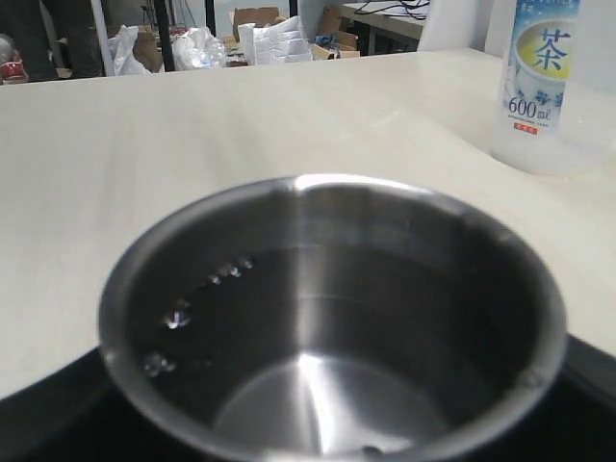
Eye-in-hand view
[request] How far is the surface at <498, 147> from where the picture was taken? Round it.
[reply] Its depth is about 0.31m.
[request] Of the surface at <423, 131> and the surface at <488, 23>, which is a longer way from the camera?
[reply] It would be the surface at <488, 23>.
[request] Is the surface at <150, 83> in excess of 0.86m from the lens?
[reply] No.
